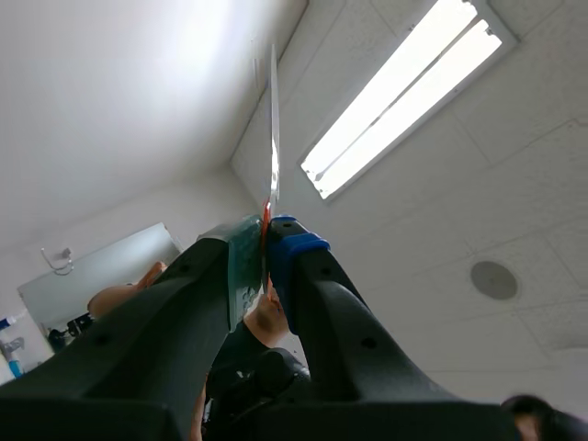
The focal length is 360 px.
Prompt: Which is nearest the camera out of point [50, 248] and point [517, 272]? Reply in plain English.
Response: The nearer one is point [517, 272].

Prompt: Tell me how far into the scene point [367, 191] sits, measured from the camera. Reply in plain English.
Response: Depth: 5.9 feet.

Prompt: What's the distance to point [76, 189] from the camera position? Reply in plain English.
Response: 6.0 feet.

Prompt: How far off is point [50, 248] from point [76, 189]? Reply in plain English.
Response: About 1.7 feet.

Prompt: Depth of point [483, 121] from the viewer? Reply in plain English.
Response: Approximately 4.1 feet.

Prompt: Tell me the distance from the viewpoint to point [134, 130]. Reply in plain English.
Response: 5.5 feet.

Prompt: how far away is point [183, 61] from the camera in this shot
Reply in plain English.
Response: The depth is 4.7 feet.

